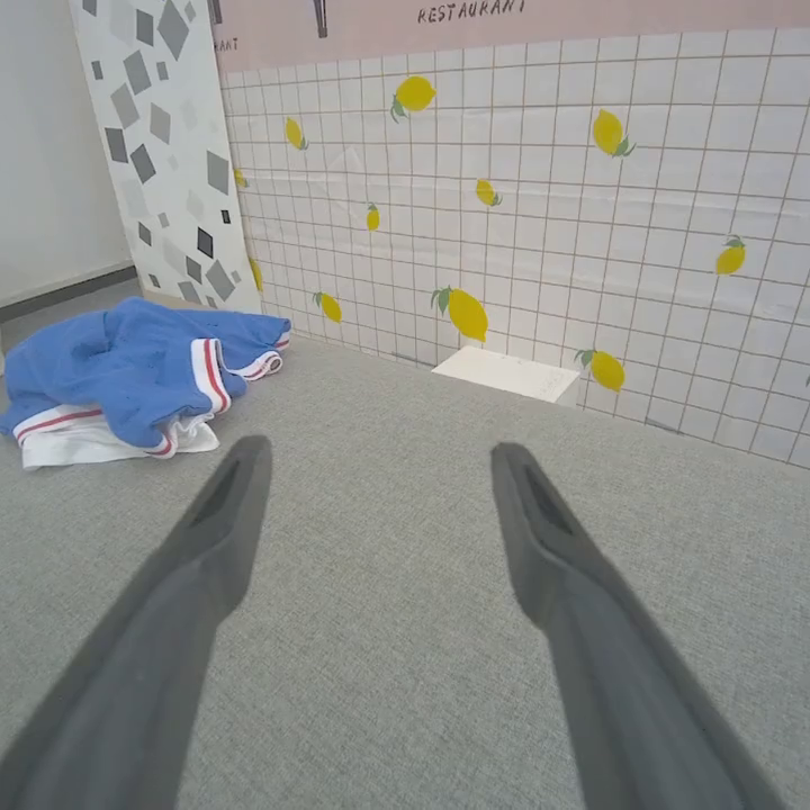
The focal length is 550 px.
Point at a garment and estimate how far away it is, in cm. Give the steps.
Pixel: (142, 367)
Endpoints: (6, 389), (279, 367)
Span in pixels = √((279 - 6)² + (389 - 367)²) = 274 px
Physical span ≈ 21.8 cm
Depth = focal length · physical span / span in pixels = 550 · 21.8 / 274 = 43.8 cm
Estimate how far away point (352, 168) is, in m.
1.020
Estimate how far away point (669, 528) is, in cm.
29.2
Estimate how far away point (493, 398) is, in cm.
44.5
